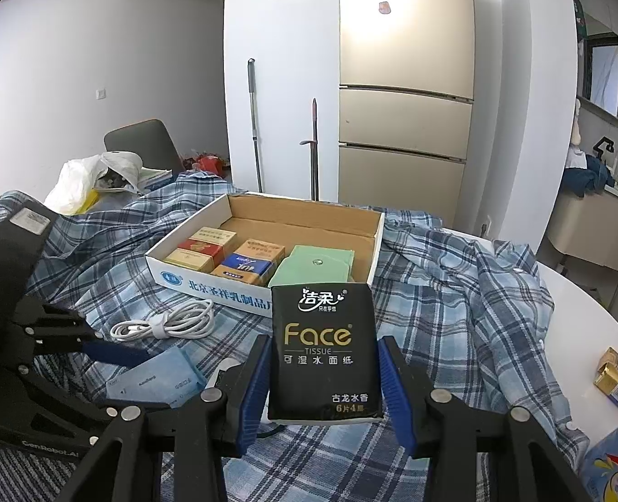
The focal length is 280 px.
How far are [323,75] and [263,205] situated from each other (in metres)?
1.372

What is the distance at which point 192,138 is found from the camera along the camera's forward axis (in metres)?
2.972

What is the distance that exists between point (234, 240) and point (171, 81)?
10.312 feet

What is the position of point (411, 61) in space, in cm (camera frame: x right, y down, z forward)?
(36.5, -71.5, 81.5)

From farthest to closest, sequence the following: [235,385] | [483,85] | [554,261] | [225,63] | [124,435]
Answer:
[225,63], [554,261], [483,85], [235,385], [124,435]

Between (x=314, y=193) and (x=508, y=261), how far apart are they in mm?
1215

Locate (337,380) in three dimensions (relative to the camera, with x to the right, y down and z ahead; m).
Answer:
(0.011, 0.052, 0.104)

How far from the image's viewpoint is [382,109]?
0.959 m

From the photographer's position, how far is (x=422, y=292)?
283mm

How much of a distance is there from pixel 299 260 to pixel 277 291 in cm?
16.2

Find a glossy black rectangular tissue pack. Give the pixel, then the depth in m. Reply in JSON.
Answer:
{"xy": [324, 353], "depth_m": 0.111}

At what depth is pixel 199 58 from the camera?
2.602 m

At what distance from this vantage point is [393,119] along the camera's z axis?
3.168 feet

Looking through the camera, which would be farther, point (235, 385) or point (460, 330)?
point (460, 330)

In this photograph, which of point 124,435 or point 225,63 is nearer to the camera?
point 124,435

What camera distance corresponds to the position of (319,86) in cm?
143.3

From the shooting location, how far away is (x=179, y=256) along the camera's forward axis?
0.988 feet

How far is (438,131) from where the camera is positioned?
36.15 inches
